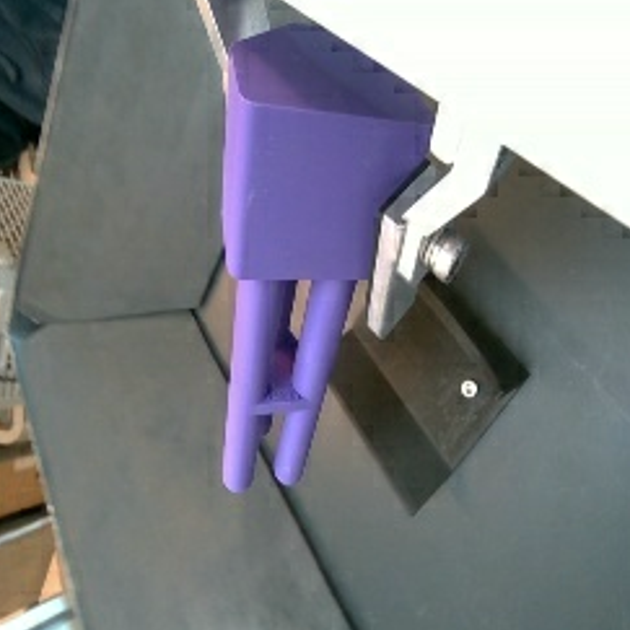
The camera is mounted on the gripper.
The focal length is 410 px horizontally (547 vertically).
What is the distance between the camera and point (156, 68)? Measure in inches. 15.6 in.
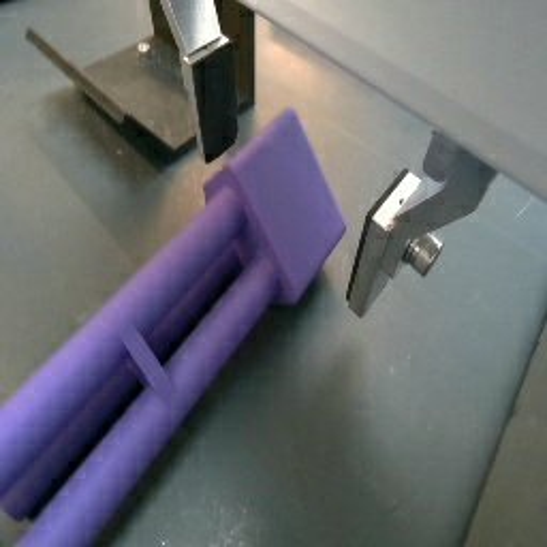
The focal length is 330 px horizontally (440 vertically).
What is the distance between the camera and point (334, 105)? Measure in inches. 10.2 in.
